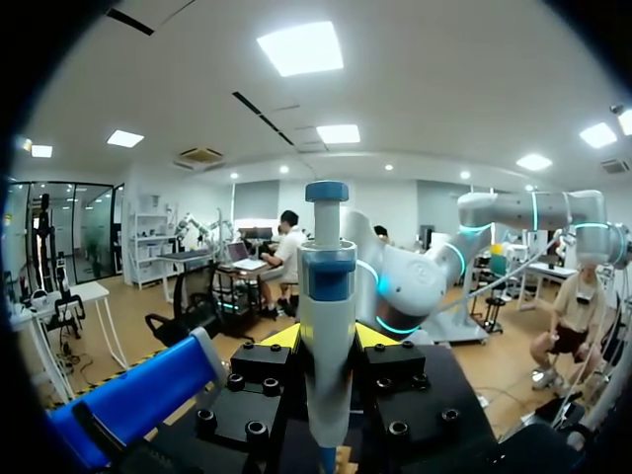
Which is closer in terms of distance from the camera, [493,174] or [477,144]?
[477,144]

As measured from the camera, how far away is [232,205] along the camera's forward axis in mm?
5964

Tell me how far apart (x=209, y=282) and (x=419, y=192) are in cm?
513.9

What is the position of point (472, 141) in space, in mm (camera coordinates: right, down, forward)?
(2331, -1665, 2406)

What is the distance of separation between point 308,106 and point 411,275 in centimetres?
254.2

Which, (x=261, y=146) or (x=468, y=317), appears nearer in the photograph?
(x=468, y=317)

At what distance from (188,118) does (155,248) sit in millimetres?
2819

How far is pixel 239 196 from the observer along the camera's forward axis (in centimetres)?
590.5

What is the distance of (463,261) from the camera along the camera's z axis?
0.414 m

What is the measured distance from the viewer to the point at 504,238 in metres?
4.046

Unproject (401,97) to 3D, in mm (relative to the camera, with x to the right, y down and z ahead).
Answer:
(842, -1657, 1778)

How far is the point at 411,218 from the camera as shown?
5.008 meters

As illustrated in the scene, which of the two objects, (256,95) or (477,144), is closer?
(256,95)

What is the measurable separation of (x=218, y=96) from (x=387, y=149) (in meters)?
2.928

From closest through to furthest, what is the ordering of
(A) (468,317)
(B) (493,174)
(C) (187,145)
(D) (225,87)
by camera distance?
1. (D) (225,87)
2. (A) (468,317)
3. (C) (187,145)
4. (B) (493,174)

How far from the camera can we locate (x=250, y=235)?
18.448 ft

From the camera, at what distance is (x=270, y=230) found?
18.140 feet

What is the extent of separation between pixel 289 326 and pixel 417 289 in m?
2.358

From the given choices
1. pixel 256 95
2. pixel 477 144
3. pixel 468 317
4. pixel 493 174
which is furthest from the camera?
pixel 493 174

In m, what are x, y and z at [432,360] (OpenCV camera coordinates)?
(0.349, 0.374, 0.548)

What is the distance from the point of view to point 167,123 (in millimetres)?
1856

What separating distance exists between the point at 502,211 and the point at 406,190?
5.040 m

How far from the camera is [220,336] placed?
1.926m
